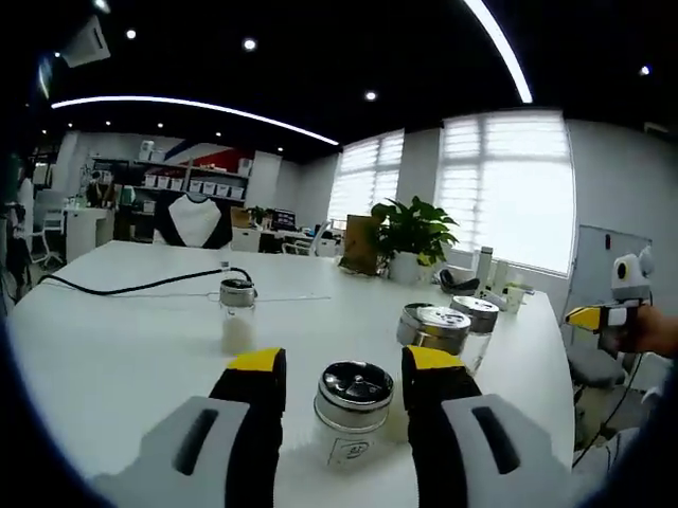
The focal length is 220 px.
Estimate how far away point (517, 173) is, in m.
1.717
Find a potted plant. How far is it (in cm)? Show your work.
Pixel: (413, 233)
Opposite edges: (380, 256), (439, 207)
Span in the image = sqrt((439 - 380)**2 + (256 - 207)**2) = 77 px
Actual span ~ 31.6 cm
Distance from the camera = focal length * actual span / span in the image = 220 * 31.6 / 77 = 90.3 cm
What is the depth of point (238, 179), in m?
4.350
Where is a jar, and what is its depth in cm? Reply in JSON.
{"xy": [352, 401], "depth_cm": 9.3}
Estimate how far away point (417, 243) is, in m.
0.867
